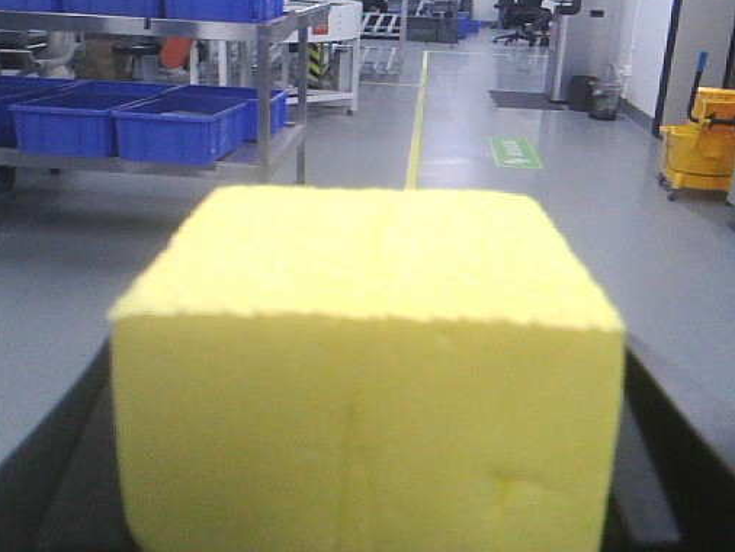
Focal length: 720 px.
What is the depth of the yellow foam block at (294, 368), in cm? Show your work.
Real span ≈ 4.9 cm
Opposite edges: (111, 368), (623, 368)
Span in pixels = 623 − 111 = 512 px
Depth = focal length × real span ÷ span in pixels = 720 × 4.9 ÷ 512 = 6.9 cm
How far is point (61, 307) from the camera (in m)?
2.23
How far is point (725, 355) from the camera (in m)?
2.11
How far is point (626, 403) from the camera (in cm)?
9.6
